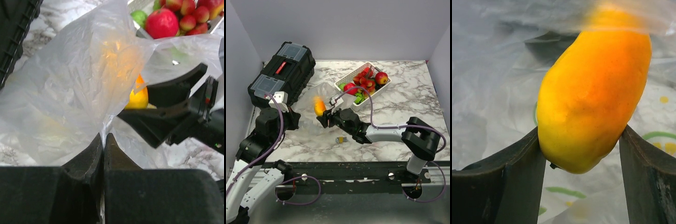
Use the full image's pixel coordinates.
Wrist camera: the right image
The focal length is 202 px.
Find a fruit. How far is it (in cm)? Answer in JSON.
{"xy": [594, 85], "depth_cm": 10.5}
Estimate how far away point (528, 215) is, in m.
0.096
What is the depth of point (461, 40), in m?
0.470
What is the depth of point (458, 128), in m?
0.361
